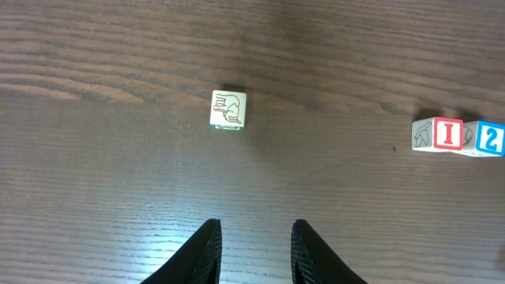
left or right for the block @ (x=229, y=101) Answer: left
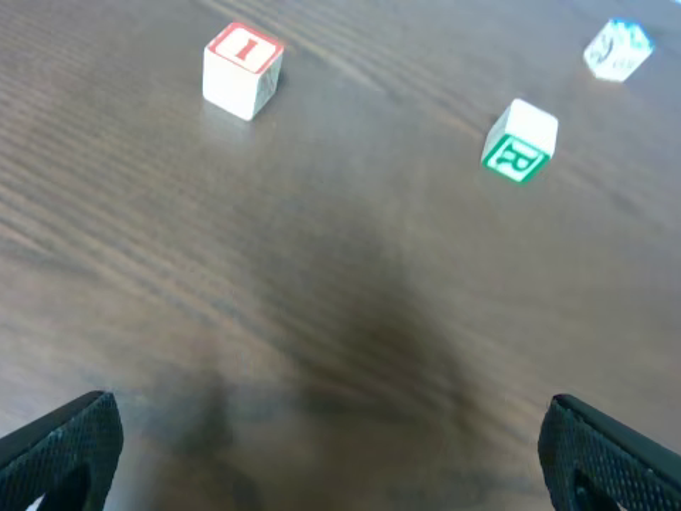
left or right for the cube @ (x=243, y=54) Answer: left
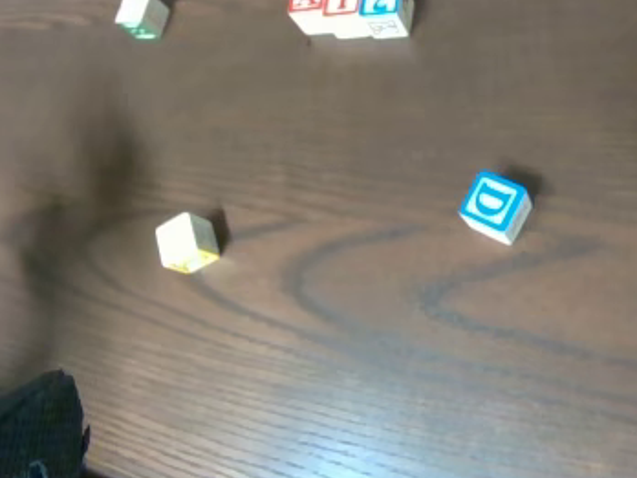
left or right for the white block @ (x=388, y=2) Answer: right
